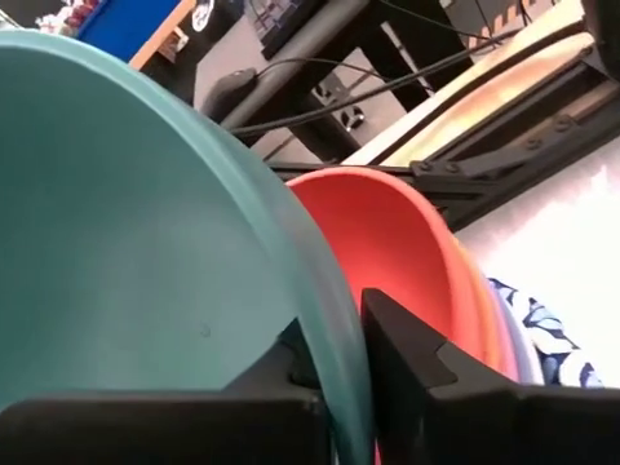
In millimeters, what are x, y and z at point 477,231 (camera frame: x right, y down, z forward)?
(122, 0, 304)

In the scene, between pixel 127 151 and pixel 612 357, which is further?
pixel 612 357

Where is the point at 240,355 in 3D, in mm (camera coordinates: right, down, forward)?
(-22, 40, 133)

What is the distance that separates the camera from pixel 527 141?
0.950 ft

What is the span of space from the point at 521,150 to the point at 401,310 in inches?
9.74

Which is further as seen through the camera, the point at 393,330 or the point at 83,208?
the point at 83,208

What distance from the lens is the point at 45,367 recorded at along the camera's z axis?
150 mm

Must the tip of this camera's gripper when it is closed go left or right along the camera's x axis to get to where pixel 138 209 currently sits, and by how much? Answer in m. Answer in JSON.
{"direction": "left", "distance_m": 0.065}

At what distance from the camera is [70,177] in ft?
0.431

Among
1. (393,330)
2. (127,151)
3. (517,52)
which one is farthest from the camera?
(517,52)

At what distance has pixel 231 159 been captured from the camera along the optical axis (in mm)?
70

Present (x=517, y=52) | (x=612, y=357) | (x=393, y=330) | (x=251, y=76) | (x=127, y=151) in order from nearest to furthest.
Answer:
(x=393, y=330) → (x=127, y=151) → (x=612, y=357) → (x=517, y=52) → (x=251, y=76)

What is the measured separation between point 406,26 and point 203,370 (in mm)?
603

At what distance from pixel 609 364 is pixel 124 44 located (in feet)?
5.874

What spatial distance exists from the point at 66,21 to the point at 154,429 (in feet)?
6.485

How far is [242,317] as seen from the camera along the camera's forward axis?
0.131 m

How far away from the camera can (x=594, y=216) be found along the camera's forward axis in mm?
253

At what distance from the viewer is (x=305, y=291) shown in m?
0.067

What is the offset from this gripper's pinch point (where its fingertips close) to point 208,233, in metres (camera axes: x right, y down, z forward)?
(-0.041, -0.019, 0.018)

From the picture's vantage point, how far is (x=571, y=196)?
271 mm

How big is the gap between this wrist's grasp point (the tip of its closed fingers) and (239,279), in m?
0.037

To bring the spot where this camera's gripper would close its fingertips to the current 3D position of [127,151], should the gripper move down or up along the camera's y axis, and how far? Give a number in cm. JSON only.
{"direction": "up", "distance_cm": 4.2}

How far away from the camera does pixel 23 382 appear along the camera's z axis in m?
0.149

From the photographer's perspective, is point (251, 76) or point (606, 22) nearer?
point (606, 22)

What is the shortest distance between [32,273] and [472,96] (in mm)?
373

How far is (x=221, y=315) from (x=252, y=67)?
1.893 feet

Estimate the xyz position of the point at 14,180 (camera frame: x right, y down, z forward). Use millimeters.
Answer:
(-95, -17, 133)
